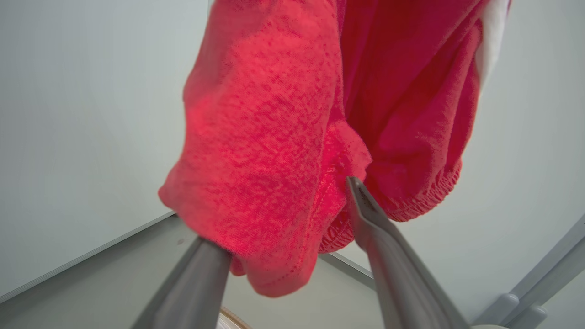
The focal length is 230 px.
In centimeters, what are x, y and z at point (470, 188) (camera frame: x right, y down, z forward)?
(41.6, 5.8, 51.0)

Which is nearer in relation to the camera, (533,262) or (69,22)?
(69,22)

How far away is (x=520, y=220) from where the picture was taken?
479 mm

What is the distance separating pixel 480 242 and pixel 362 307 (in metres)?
0.372

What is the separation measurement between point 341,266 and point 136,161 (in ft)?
2.360

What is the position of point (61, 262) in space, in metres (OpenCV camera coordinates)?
(-0.541, 0.230, 0.493)

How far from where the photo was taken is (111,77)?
0.441m

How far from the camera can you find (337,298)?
67.4 cm

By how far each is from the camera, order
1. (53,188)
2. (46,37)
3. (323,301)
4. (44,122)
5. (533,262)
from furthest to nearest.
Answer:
(323,301), (533,262), (53,188), (44,122), (46,37)

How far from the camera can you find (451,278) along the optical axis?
584 mm

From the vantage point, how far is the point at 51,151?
1.317 ft

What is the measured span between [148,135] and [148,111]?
6.1cm

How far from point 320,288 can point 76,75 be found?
79.3 cm

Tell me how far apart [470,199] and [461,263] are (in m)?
0.179

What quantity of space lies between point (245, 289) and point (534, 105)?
79.9 centimetres

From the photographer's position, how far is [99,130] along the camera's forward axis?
0.459 meters

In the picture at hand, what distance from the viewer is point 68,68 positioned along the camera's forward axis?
1.236ft

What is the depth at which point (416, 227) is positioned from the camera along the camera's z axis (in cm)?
59.2

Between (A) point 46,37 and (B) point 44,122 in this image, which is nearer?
(A) point 46,37

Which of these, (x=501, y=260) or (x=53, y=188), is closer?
(x=53, y=188)

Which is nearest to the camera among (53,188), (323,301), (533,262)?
(53,188)

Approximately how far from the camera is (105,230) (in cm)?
55.8

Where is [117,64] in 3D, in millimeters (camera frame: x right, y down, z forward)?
(-355, -202, 440)
